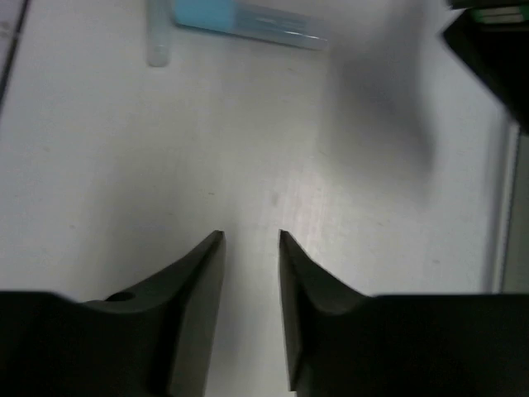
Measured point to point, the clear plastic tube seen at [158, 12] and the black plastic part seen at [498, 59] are 233 mm apart.
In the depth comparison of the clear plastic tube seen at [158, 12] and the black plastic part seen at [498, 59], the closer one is the black plastic part.
